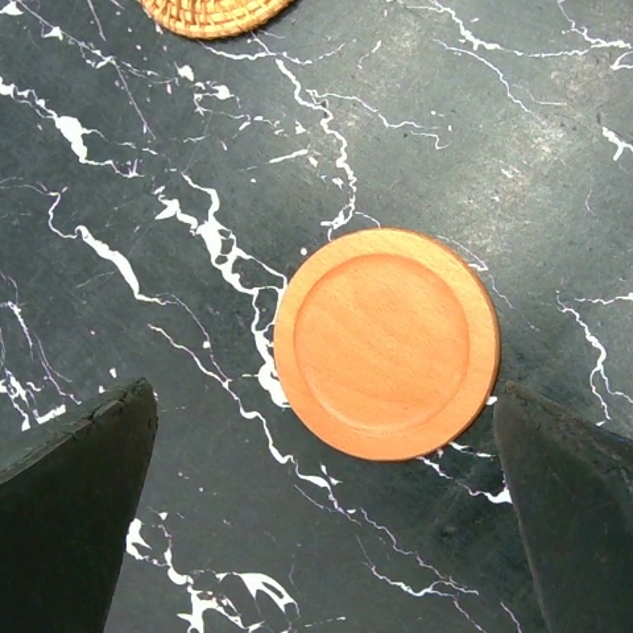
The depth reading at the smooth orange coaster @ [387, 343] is 8.7 in.
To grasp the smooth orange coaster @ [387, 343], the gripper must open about 3.5 in.
